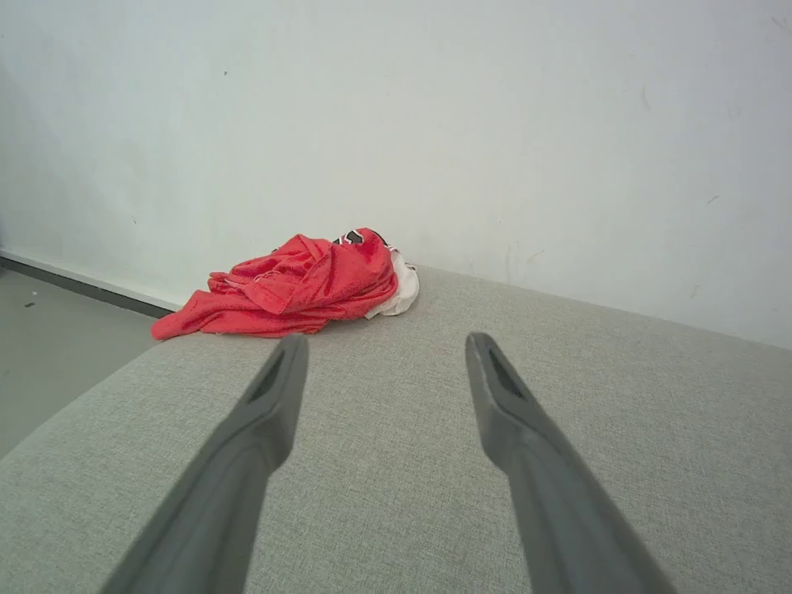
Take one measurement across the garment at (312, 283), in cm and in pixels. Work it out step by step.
Physical size ≈ 21.2 cm
Edge pixels: (193, 296), (395, 274)
Apparent size = √((395 - 193)² + (296 - 274)²) = 203 px
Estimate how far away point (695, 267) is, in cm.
56.4
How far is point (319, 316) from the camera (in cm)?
36.3
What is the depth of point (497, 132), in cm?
57.8
